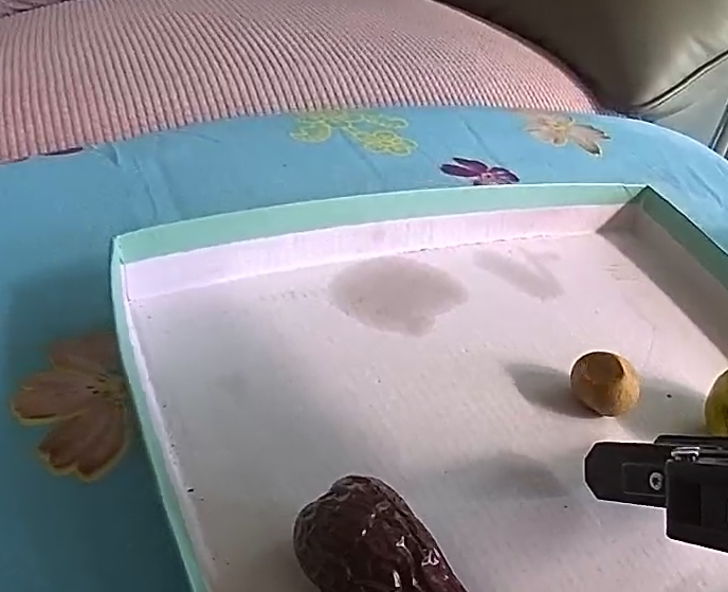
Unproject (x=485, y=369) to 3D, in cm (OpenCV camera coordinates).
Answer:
(4.7, 2.7, 24.6)

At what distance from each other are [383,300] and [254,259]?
0.056 meters

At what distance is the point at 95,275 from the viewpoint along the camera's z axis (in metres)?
0.265

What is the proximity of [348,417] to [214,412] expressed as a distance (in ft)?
0.149

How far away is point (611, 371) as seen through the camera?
0.740ft

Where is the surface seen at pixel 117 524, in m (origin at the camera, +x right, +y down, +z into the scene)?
(-0.074, 0.066, 0.174)

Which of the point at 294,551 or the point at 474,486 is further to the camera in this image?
the point at 474,486

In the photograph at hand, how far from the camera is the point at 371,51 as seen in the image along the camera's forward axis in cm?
53.9

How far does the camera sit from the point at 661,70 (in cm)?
59.3

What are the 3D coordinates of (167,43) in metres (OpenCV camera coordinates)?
(-0.158, -0.221, 0.506)

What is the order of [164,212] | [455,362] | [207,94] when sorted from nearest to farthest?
[455,362], [164,212], [207,94]

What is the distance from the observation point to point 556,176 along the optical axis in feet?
1.318

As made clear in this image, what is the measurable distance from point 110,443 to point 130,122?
0.924 ft

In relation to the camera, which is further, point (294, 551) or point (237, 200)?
point (237, 200)

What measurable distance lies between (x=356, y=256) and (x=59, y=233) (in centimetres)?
14.0

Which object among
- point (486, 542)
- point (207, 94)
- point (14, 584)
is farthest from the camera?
point (207, 94)

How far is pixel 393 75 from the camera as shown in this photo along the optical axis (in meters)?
0.517

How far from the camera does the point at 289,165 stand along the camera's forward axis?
0.356 m

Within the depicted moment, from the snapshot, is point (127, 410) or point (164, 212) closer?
point (127, 410)

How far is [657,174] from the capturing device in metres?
0.448

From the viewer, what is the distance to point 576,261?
1.063 feet

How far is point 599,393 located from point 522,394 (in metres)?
0.030

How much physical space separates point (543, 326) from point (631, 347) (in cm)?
4.3
